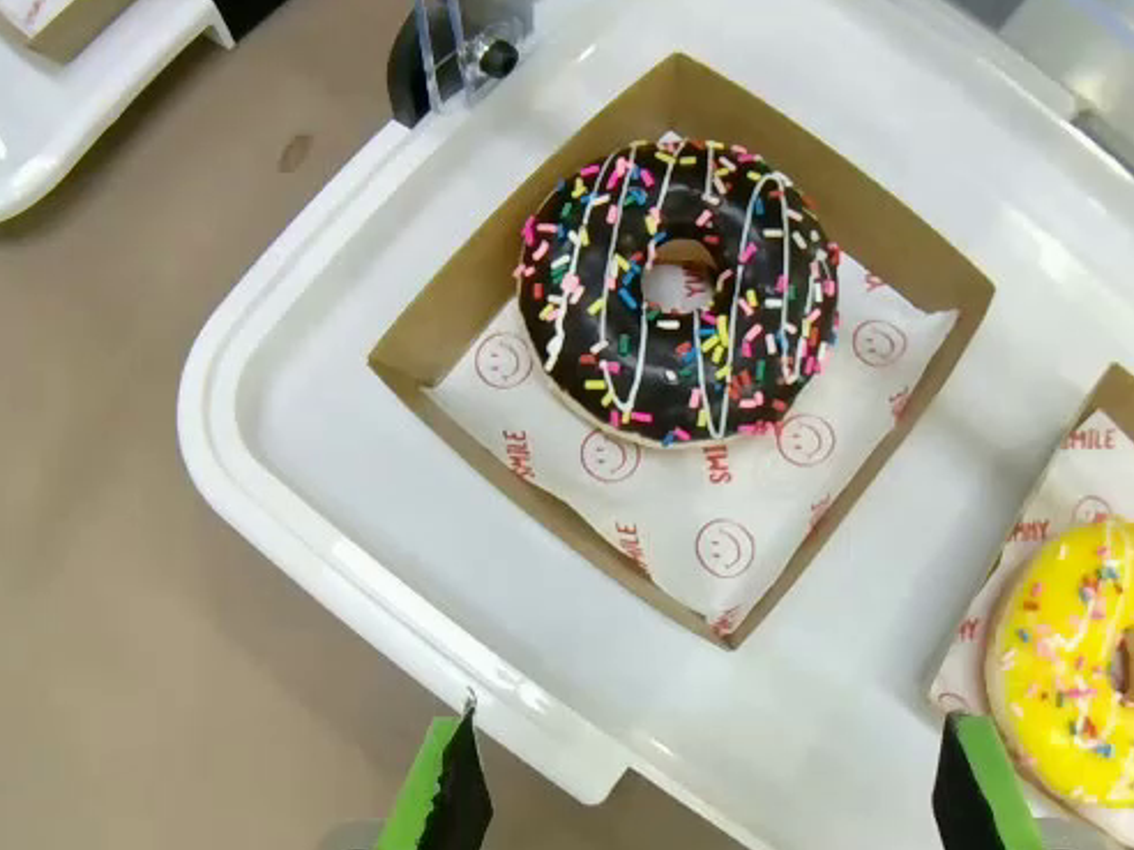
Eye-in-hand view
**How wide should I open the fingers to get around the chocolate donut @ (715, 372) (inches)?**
I'd put it at 3.5 inches.

